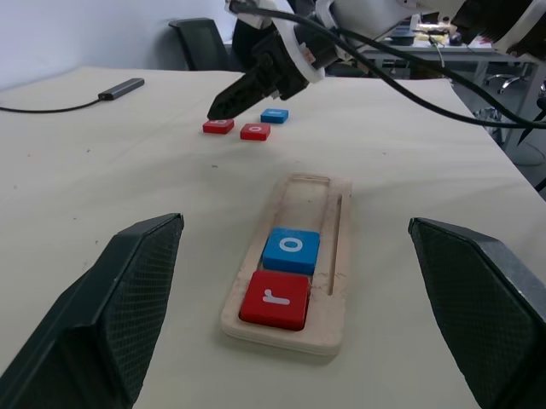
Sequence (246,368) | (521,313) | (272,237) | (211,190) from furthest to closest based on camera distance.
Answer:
(211,190), (272,237), (246,368), (521,313)

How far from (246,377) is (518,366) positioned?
12.5 cm

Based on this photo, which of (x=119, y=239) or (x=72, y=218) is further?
(x=72, y=218)

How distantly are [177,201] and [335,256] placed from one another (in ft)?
0.483

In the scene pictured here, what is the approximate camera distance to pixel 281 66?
0.958 ft

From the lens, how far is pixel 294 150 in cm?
37.9

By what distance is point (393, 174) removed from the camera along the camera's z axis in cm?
32.9

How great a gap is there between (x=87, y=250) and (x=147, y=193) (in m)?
0.080

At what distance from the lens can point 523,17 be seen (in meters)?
0.228

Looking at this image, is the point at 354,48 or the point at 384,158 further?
the point at 384,158

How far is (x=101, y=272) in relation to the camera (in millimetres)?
66

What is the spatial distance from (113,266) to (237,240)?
0.175 meters

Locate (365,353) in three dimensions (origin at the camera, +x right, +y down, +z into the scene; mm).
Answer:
(47, 75, 169)

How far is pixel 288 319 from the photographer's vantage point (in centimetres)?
17.1

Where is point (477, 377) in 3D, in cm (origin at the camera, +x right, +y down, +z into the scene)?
(4.3, 3.6, 7.0)

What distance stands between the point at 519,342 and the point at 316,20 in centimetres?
26.4

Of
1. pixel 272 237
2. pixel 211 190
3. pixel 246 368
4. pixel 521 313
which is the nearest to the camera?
pixel 521 313

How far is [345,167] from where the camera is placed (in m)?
0.342

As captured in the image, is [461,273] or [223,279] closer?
[461,273]

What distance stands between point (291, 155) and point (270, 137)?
0.060 meters

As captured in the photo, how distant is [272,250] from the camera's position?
0.218 meters

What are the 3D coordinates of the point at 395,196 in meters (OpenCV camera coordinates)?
(0.107, -0.008, 0.294)

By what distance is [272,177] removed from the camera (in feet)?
1.062
